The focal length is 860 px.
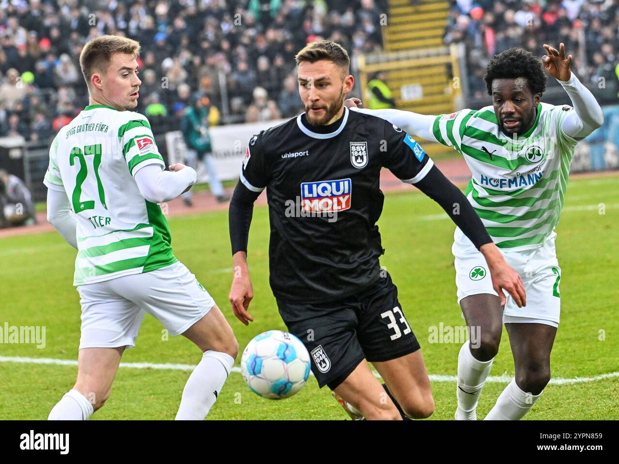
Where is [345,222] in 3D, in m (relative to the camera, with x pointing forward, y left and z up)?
(4.40, -0.19, 0.05)

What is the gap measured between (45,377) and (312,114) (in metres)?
4.09

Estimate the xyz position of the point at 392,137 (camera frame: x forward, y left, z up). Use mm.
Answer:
(4441, -428, 492)

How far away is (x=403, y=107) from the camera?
25.1 m

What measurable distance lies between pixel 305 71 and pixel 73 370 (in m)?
4.26

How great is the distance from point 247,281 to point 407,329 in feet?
2.87

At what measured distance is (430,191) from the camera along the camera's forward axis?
441 centimetres

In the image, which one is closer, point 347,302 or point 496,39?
point 347,302

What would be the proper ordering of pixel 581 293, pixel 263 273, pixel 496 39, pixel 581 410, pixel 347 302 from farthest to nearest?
pixel 496 39 → pixel 263 273 → pixel 581 293 → pixel 581 410 → pixel 347 302

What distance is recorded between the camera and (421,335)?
25.3 feet

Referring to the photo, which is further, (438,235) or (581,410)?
(438,235)

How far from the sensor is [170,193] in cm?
426

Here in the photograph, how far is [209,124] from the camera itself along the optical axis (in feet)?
69.2

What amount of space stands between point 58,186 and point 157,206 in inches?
24.8

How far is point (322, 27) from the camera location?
26343 mm

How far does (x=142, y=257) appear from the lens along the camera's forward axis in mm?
4463

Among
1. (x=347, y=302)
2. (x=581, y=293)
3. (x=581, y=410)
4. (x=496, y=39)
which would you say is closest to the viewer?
(x=347, y=302)

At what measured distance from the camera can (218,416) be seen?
5.82m

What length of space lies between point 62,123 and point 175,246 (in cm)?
1054

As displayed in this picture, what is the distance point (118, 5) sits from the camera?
89.3ft

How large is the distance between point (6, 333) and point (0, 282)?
363 centimetres

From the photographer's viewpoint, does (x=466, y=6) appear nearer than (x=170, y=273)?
No
